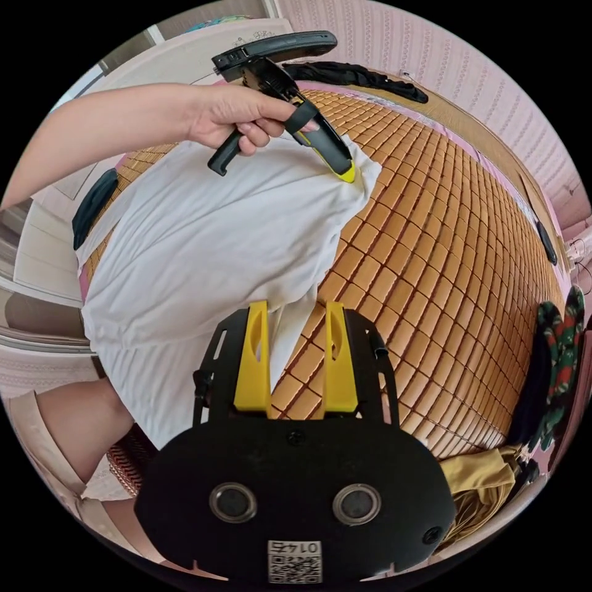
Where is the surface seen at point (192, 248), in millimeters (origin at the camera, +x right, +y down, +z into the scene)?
(-135, -67, 189)

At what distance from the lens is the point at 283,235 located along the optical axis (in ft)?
0.598

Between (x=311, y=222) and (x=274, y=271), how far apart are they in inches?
2.74

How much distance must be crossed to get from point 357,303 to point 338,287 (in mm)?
26

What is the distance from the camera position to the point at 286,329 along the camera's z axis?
0.537 ft

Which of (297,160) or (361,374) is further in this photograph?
(297,160)

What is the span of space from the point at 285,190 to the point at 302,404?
24.1 cm

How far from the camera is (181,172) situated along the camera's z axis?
0.219 meters

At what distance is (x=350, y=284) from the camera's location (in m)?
0.170

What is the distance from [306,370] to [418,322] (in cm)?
12.7

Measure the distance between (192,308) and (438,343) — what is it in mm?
280

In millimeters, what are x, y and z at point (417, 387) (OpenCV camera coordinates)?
(126, 90, 140)

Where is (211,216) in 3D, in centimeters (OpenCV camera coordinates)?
(-11.5, -11.2, 19.4)

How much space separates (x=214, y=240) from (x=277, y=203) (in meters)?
0.089

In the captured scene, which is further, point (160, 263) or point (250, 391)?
point (160, 263)

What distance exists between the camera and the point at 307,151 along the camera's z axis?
198 mm

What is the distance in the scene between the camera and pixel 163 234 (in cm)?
19.7

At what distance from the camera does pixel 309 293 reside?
17.0 centimetres

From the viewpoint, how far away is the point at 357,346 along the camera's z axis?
8.1 cm

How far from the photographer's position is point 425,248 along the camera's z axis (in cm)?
16.5
